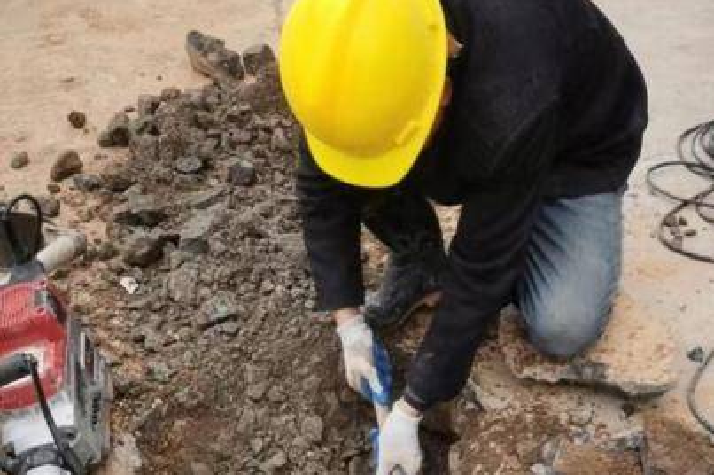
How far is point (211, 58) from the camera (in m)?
4.832
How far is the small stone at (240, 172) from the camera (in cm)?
395.1
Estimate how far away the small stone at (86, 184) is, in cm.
403.5
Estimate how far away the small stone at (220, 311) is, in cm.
334.2
